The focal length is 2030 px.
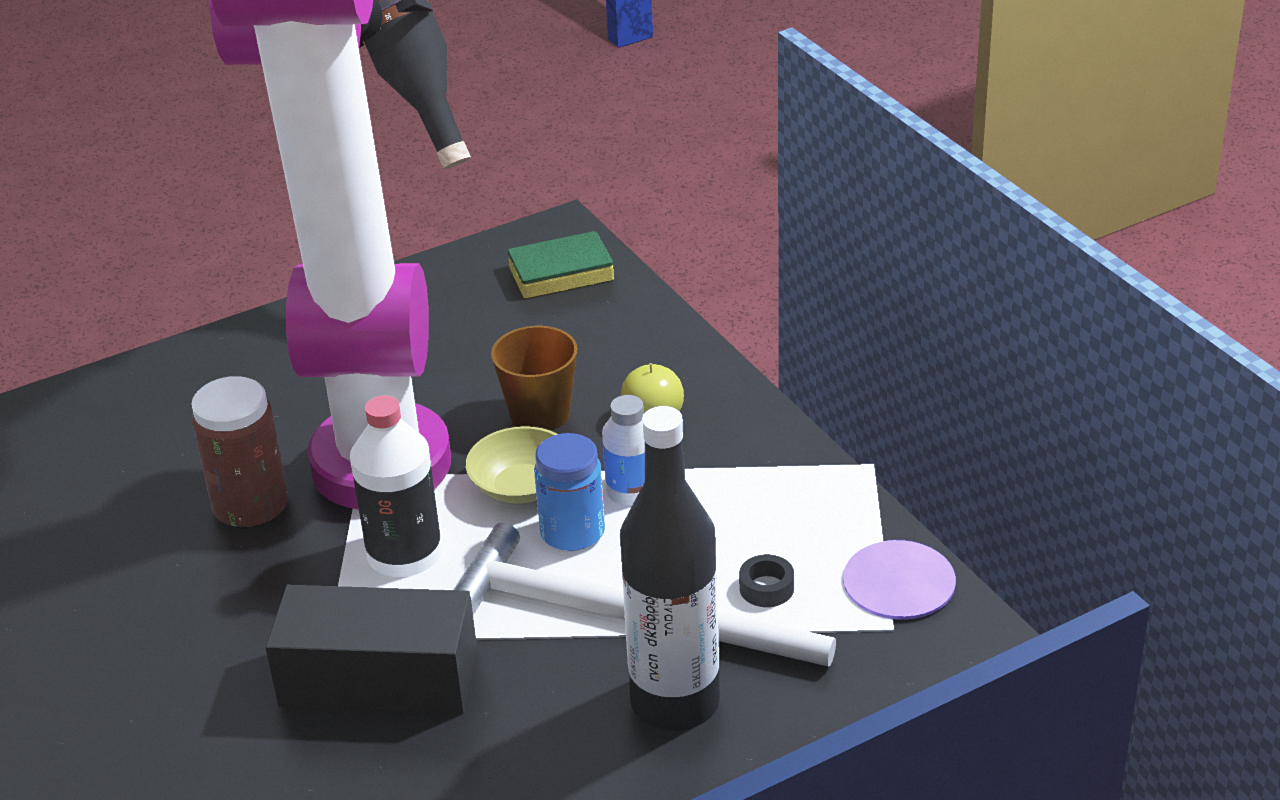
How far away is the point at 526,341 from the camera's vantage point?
2024mm

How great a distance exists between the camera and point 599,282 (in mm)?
2212

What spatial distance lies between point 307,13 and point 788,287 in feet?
3.623

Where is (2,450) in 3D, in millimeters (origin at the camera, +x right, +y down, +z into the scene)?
(-635, 50, 2026)

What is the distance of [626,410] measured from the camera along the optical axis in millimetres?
1866

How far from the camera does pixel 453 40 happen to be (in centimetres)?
441.0

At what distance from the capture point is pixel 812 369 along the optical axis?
8.545 ft

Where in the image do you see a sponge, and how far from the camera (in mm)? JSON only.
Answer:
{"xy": [560, 264], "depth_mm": 2201}

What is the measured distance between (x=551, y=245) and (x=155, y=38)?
8.284 ft

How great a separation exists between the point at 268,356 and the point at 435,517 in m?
0.386

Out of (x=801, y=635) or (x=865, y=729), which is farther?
(x=801, y=635)

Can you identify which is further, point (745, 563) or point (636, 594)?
point (745, 563)

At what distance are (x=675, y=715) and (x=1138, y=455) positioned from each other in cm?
62.5

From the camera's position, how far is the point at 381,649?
1679 millimetres

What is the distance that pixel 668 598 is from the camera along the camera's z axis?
159.8 centimetres

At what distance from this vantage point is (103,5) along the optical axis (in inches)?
181.74

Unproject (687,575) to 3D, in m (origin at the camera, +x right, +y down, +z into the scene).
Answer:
(0.037, 0.137, 1.587)

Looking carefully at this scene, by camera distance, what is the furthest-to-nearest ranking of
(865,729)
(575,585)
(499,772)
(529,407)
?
(529,407) > (575,585) > (499,772) > (865,729)
